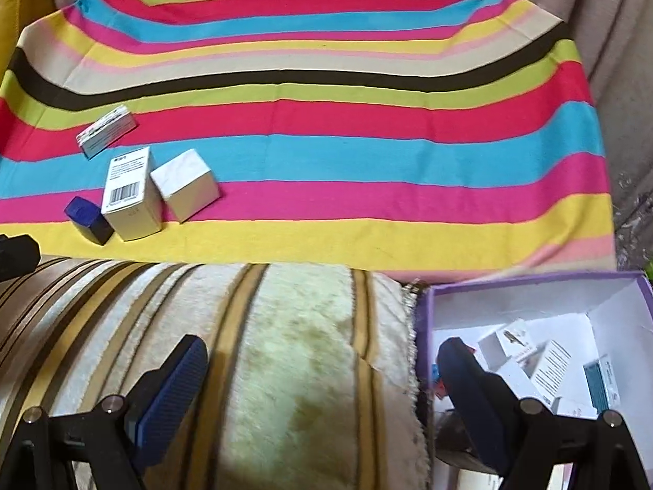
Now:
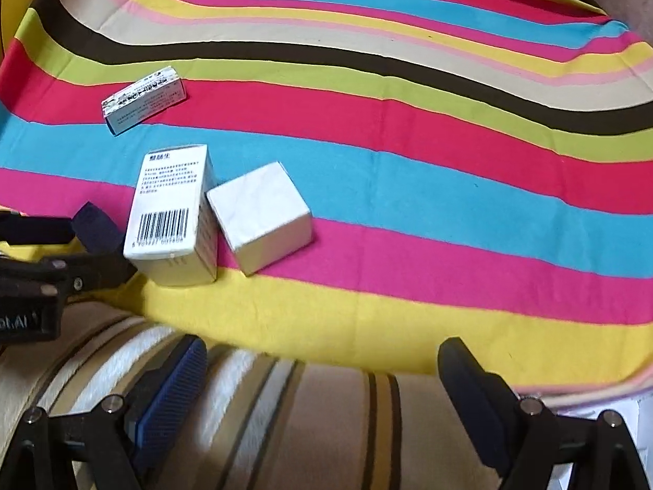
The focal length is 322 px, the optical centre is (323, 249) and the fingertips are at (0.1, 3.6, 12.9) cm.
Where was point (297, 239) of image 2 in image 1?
[210, 195]
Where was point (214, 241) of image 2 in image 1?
[158, 205]
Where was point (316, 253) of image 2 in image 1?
[224, 202]
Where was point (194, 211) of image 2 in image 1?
[142, 181]
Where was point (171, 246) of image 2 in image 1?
[129, 201]
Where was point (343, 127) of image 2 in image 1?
[245, 124]
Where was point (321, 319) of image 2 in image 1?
[227, 238]
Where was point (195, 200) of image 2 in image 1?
[142, 175]
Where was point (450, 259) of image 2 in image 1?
[322, 191]
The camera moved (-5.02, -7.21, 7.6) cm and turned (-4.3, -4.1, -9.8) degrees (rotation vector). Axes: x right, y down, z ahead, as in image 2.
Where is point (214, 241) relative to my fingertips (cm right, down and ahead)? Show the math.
Same point in image 1: (158, 205)
Lens distortion: too large to triangulate
Estimated depth ≈ 16.9 cm
Right of the camera ≈ -5.9 cm
Down from the camera ≈ -0.4 cm
Offset = (right, down, depth) - fingertips = (-5.9, -0.4, 16.9) - (0.1, 3.6, 12.9) = (-6.0, -4.0, 4.0) cm
Between the fingers? no
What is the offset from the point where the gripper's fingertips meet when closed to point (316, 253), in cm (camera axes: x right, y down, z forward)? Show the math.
Same point in image 1: (224, 202)
Lens distortion: small
Without the rotation = (224, 202) rotated by (4.3, 4.1, 9.8) degrees = (259, 164)
Parallax in y = 164 - 253 = -89 px
Pixels from centre = 164 - 249 = -85 px
Depth = (focal length * move down - pixels from centre * move ahead) / parallax = (322 * (-7.21) - (-85) * 7.6) / (-89) = (-2321.62 - (-646)) / (-89) = -1675.62 / (-89) = 18.8 cm
Right of the camera = (x - centre x) * depth / focal length = (316 - 323) * 18.8 / 322 = -0.4 cm
Down from the camera = (y - centre y) * depth / focal length = (253 - 249) * 18.8 / 322 = 0.2 cm
Offset = (right, down, depth) - fingertips = (-0.4, 0.2, 18.8) - (0.1, 3.6, 12.9) = (-0.5, -3.4, 5.9) cm
Between the fingers? no
